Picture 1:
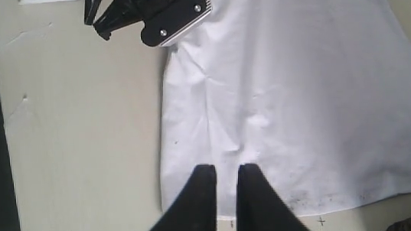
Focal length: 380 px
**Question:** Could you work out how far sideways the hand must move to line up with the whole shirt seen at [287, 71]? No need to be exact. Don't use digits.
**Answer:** right by nine centimetres

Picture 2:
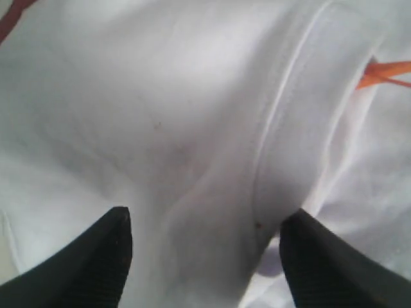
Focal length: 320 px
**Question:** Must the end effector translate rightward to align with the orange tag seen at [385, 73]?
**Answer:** yes

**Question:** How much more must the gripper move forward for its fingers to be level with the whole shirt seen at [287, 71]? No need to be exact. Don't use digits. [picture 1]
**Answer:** thirty-nine centimetres

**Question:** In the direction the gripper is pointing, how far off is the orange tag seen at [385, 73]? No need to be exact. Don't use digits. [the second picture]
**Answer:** two centimetres

